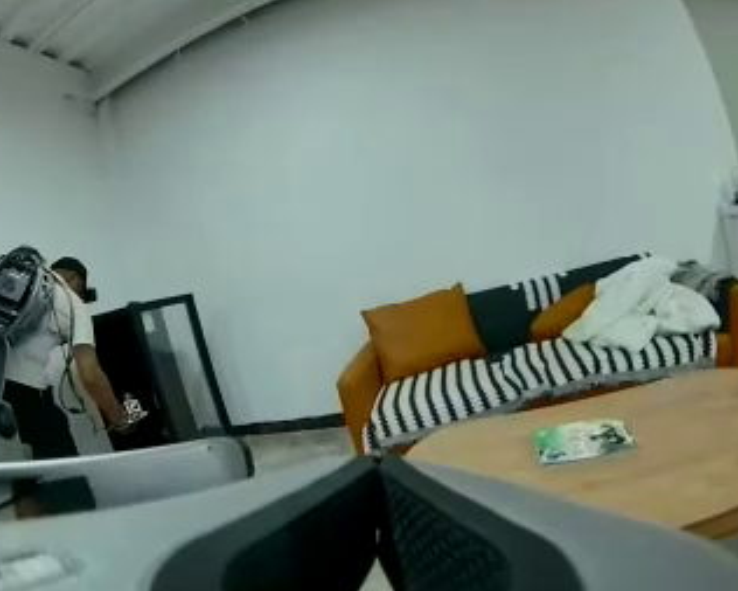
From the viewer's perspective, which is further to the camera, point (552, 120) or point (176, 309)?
point (176, 309)

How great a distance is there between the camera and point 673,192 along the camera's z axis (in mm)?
1485

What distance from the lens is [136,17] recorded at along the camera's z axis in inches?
65.92

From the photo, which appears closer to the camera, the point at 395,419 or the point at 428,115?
the point at 395,419

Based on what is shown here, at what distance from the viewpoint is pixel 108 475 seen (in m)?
0.096

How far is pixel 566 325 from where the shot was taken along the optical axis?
4.818 feet

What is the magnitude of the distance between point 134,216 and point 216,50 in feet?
4.157

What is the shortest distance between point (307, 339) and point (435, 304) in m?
0.810

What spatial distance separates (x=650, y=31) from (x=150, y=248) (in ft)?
11.222

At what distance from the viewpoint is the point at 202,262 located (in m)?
2.145

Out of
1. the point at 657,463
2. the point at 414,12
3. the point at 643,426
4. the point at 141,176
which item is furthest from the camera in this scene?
the point at 141,176

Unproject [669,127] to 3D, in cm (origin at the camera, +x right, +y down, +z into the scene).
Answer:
(161.9, -90.2, 143.6)

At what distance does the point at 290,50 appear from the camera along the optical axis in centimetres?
183.1

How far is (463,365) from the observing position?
4.990 feet

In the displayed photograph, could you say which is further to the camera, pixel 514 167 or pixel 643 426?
pixel 514 167

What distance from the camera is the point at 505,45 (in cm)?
157.7

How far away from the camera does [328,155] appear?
1.874 m

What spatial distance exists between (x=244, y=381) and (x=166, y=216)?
3.985 feet

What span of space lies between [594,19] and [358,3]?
4.443 feet

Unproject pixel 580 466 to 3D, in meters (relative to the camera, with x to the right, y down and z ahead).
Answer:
(0.418, 0.344, 0.604)

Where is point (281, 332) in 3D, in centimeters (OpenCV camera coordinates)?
(-52.4, 22.5, 208.4)

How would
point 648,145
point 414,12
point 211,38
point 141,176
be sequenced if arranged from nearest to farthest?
1. point 648,145
2. point 414,12
3. point 211,38
4. point 141,176

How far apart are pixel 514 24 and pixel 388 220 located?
131.3cm
